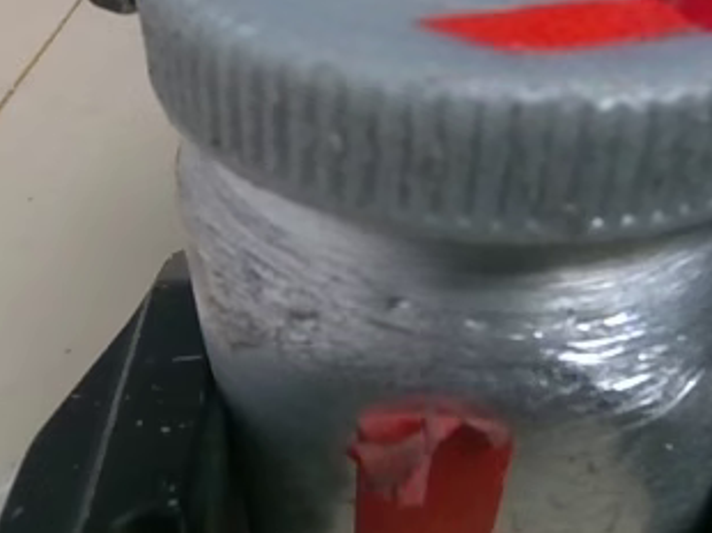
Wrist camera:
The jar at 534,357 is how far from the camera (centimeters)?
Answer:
5.4 cm.
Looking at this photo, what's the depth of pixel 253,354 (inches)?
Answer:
2.4 in.
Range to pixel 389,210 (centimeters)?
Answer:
5.0 cm.
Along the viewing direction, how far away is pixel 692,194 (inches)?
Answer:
2.0 in.
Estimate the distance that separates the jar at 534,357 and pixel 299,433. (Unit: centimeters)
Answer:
1.8 cm.
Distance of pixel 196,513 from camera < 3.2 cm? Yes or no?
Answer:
No.
